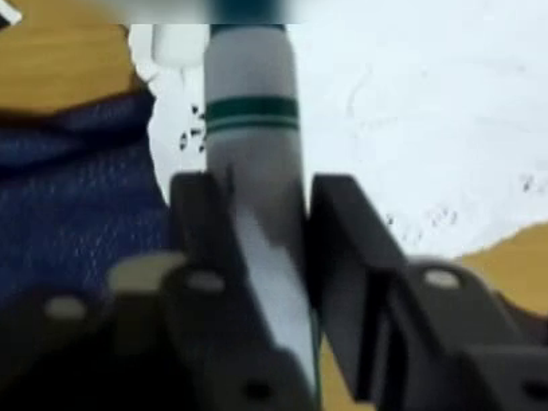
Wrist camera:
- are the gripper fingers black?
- Yes, the fingers are black.
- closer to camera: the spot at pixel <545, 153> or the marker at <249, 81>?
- the marker at <249, 81>
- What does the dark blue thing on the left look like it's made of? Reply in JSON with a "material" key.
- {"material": "fabric"}
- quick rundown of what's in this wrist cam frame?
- A pale, marker-like cylinder with green bands runs down the middle of the frame, between the black gripper fingers. Behind it are a white scalloped-edge mat with cutouts and a dark blue cloth on the left. They're lying on a brown, wood-look surface.
